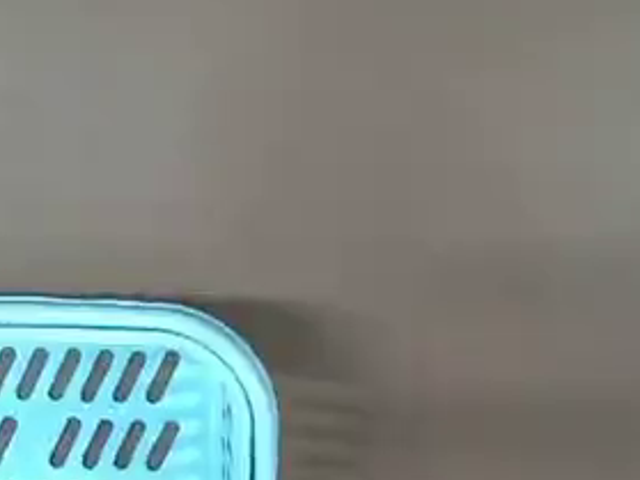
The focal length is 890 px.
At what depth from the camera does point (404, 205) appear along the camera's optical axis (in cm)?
58.5

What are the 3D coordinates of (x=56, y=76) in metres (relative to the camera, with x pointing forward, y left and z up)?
(0.568, 0.166, 0.101)

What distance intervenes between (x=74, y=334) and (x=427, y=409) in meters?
0.273

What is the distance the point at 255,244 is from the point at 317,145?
7.4cm

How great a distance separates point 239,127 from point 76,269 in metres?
0.140

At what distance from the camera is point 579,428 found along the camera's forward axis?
0.600 m

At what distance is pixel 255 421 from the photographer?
40.7 centimetres

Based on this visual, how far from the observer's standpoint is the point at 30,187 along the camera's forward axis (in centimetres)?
57.1

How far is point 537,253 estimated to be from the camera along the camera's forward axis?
1.941 feet

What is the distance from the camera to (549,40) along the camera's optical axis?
58.4cm

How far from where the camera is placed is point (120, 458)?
0.585 metres

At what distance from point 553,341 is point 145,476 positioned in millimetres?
288

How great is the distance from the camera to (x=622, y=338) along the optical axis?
0.598 meters

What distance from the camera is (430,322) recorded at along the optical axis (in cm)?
59.0

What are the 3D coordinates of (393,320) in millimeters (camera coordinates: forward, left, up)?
(589, -48, -54)

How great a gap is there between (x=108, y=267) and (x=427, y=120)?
225 millimetres

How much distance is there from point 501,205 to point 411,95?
0.091 metres

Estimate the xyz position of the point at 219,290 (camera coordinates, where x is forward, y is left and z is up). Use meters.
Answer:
(0.581, 0.066, -0.034)
